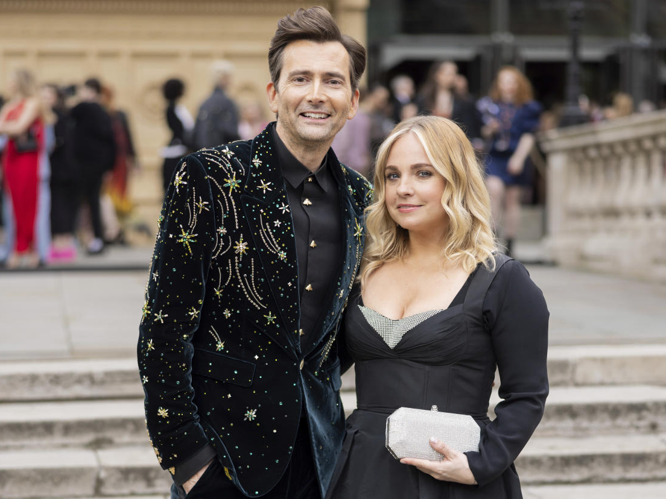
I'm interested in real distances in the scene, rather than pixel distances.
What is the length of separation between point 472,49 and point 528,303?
52.2 ft

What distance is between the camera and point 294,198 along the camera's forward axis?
2935 mm

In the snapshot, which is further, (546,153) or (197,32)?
(197,32)

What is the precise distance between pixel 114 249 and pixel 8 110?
4.01 metres

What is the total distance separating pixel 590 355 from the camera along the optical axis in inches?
233

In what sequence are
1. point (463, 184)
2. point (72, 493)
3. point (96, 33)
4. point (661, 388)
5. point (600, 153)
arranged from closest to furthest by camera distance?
1. point (463, 184)
2. point (72, 493)
3. point (661, 388)
4. point (600, 153)
5. point (96, 33)

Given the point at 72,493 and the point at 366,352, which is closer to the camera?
the point at 366,352

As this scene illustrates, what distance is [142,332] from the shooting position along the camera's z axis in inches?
110

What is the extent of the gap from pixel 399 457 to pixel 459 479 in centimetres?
17

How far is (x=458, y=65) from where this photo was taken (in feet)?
59.1

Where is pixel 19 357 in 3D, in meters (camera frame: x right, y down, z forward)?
(-1.80, 0.62, 5.82)

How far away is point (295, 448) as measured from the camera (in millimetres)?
2919

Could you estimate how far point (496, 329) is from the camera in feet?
8.80

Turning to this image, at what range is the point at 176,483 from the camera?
281 cm

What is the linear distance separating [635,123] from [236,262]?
7.81m

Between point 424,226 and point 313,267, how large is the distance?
13.1 inches

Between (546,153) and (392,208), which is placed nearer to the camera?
(392,208)

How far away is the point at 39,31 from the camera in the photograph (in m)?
15.3

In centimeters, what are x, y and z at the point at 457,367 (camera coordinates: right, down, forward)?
(33, 32, 271)

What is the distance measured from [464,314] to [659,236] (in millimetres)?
7404

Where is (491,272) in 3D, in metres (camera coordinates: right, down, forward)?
(0.43, 0.06, 2.74)

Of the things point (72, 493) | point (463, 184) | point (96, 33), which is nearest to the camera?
point (463, 184)

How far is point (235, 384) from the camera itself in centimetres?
280
